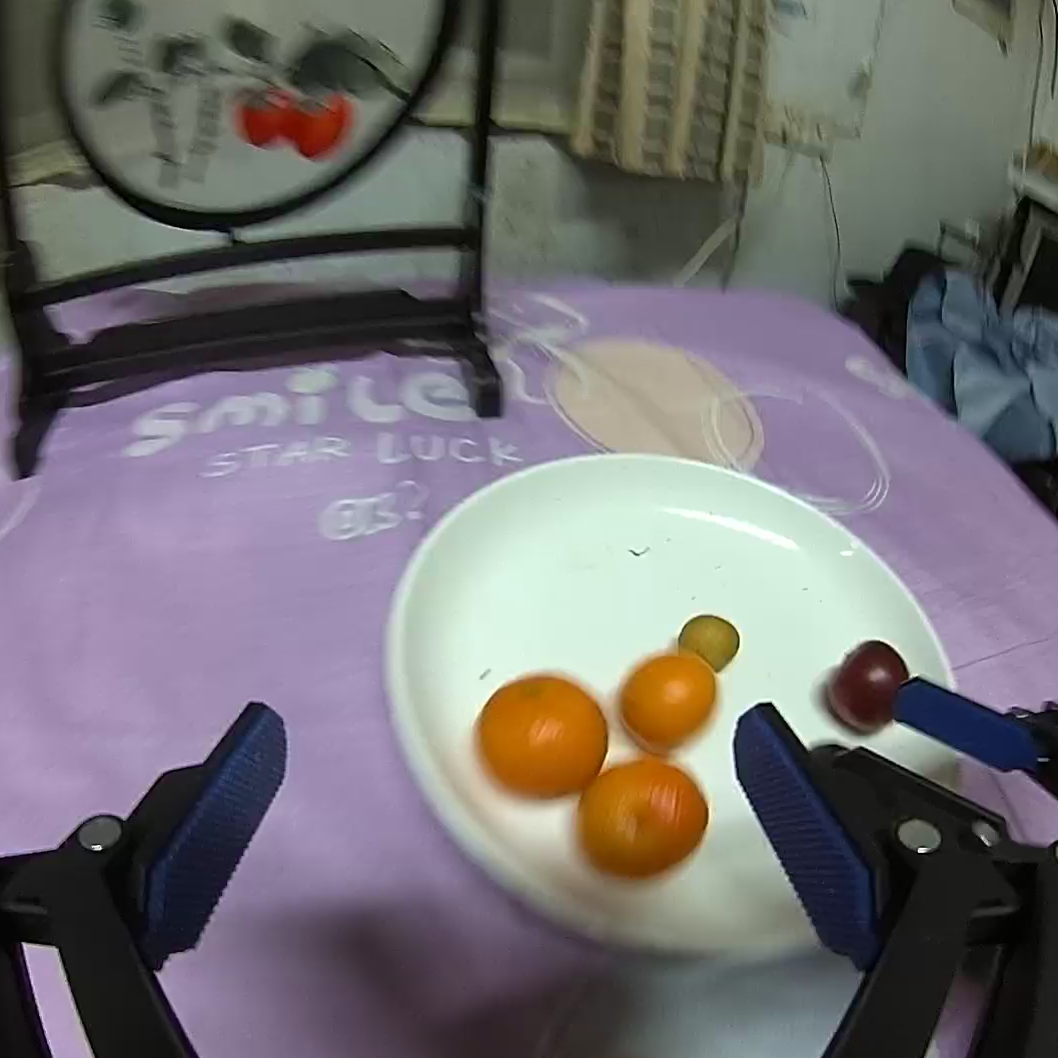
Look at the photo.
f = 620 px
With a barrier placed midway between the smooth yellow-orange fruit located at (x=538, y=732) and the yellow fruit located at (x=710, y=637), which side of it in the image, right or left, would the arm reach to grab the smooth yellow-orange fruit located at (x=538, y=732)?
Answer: left
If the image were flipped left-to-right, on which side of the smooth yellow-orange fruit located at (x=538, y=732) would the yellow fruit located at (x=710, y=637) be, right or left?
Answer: left
